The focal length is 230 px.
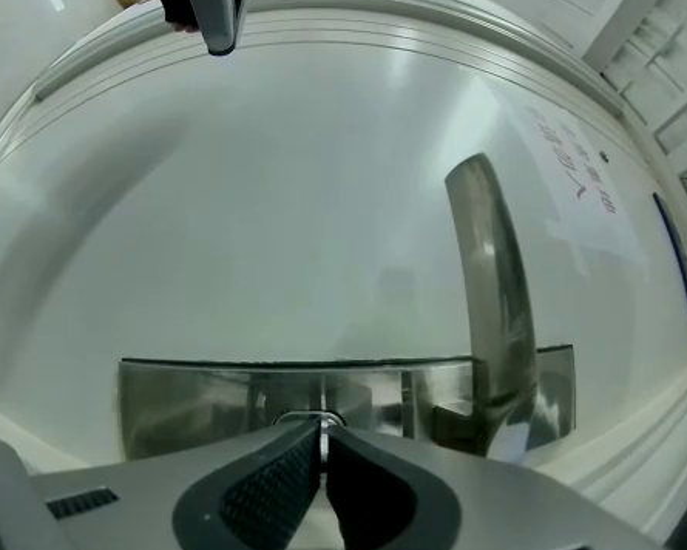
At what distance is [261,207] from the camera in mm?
160

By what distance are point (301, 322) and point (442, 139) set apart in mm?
213

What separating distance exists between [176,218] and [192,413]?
137 mm

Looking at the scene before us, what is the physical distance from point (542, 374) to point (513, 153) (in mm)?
227

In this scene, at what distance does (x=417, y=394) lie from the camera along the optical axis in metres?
0.116

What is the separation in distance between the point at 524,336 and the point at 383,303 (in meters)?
0.083

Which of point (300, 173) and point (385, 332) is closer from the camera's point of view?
point (385, 332)

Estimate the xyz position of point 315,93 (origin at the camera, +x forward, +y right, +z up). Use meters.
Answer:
(0.218, -0.027, 0.192)

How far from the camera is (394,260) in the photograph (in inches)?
6.08

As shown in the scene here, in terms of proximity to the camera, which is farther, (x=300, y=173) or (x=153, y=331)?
(x=300, y=173)

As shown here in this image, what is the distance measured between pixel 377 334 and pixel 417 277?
1.87 inches

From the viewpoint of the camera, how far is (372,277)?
0.148 metres

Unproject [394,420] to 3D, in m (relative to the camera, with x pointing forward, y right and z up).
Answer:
(0.109, 0.028, -0.078)

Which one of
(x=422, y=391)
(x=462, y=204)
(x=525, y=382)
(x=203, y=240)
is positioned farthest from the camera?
(x=203, y=240)

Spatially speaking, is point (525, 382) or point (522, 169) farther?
point (522, 169)

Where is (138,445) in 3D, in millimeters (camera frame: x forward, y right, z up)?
(89, -127, -101)

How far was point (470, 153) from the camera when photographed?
8.07 inches

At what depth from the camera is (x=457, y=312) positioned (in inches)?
5.73

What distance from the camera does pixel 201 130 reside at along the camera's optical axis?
0.189 m

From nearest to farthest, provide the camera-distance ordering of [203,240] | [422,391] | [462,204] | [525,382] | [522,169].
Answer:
[525,382], [462,204], [422,391], [203,240], [522,169]

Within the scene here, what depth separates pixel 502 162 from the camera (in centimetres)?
20.8

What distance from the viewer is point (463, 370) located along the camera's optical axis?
12.7 centimetres

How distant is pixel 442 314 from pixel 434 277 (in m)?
0.026
